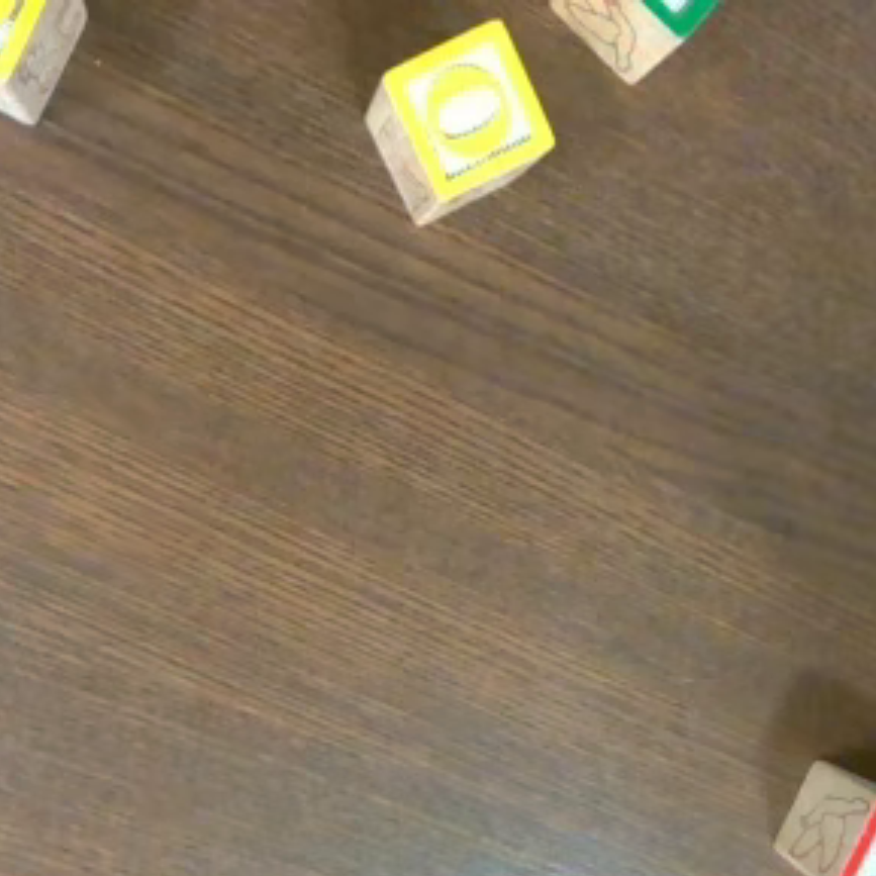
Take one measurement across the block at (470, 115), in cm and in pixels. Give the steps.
True size ≈ 3.9 cm
Endpoints: (383, 159), (532, 85)
Size in pixels = √((532 − 383)² + (159 − 85)²) = 166 px
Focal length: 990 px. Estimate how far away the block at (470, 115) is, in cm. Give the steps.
Depth = focal length × true size ÷ size in pixels = 990 × 3.9 ÷ 166 = 23.3 cm
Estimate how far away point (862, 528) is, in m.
0.28
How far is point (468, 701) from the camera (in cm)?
26.4
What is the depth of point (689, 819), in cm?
27.8
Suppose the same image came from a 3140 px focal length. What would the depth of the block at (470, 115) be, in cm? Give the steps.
Depth = focal length × true size ÷ size in pixels = 3140 × 3.9 ÷ 166 = 73.8 cm
